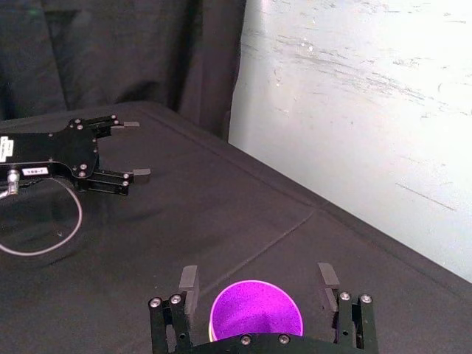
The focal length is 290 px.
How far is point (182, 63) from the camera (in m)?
0.797
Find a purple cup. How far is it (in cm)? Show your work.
Position in the image: (251, 306)
Opposite edges: (211, 312), (296, 306)
Size in the image = √((296 − 211)² + (312 − 306)²) = 85 px
Physical size ≈ 6.3 cm
Distance from the camera = focal length × physical size / size in the image = 290 × 6.3 / 85 = 21.5 cm
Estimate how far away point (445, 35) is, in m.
0.511
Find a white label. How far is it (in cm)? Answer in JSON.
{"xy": [5, 144], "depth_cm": 28.3}
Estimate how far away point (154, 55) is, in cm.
73.5
